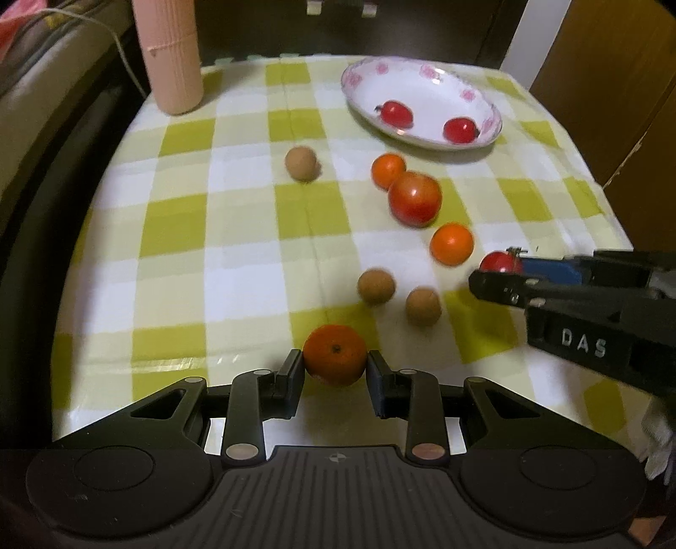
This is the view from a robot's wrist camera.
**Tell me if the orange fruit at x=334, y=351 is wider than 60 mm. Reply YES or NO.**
NO

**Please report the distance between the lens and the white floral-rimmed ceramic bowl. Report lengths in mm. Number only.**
329

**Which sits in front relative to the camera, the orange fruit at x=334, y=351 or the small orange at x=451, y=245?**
orange fruit

